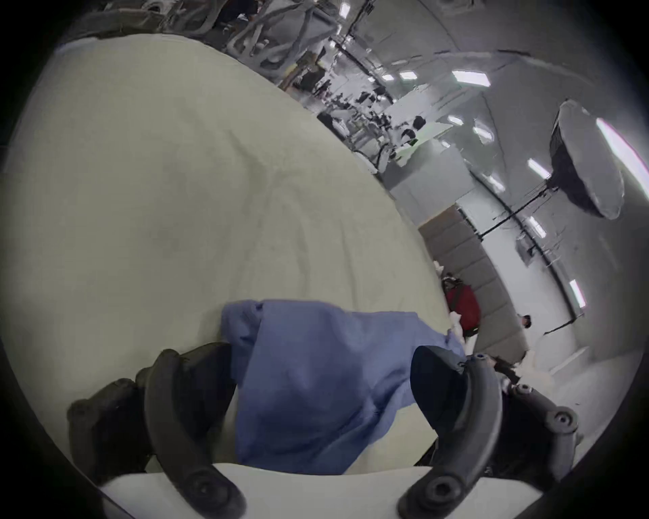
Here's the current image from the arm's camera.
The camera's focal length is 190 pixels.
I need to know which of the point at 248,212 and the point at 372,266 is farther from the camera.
the point at 372,266
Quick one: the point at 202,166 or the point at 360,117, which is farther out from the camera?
the point at 360,117
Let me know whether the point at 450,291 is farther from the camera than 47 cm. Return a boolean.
true
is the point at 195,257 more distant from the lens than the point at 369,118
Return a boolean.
false
